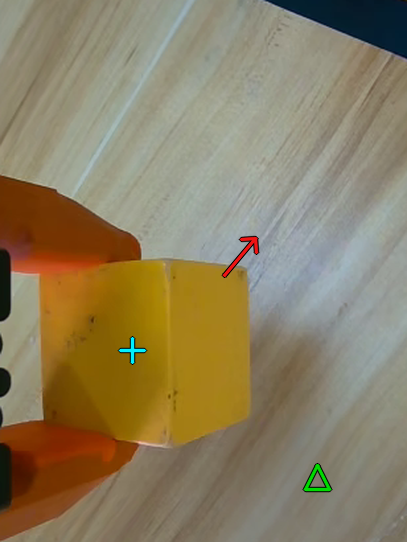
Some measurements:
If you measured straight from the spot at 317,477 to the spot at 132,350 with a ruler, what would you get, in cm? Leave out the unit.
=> 11.6
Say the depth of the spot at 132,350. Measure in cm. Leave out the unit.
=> 11.9
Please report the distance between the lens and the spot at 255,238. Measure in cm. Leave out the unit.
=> 22.3
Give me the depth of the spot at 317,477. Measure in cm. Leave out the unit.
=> 19.6
